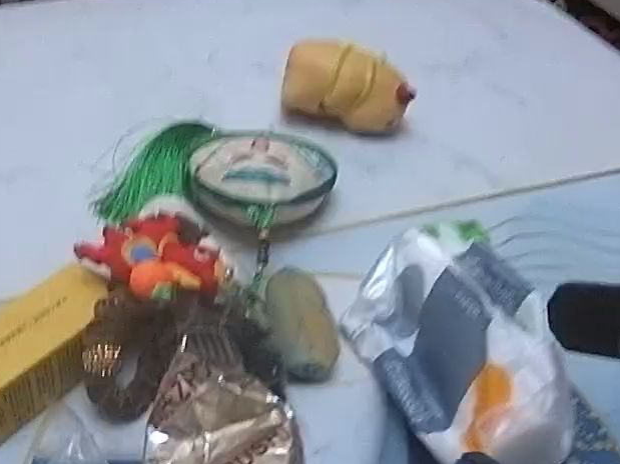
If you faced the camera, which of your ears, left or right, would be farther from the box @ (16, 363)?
left
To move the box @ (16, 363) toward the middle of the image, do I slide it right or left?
right
